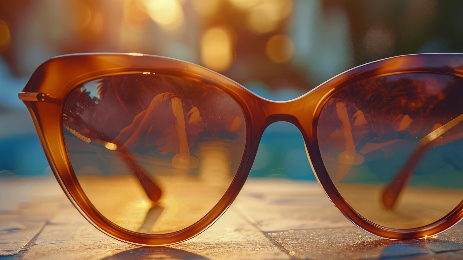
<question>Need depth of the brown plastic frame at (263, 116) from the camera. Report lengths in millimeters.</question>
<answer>135</answer>
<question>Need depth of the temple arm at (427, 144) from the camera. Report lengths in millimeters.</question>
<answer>143</answer>
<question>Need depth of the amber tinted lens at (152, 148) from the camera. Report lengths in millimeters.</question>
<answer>128</answer>
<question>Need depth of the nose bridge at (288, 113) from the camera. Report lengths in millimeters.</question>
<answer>135</answer>
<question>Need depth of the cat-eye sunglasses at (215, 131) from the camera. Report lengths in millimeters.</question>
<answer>134</answer>
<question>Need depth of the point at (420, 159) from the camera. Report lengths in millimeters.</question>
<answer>145</answer>
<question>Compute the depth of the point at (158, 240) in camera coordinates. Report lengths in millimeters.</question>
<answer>122</answer>
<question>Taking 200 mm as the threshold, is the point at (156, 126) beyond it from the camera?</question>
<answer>no</answer>
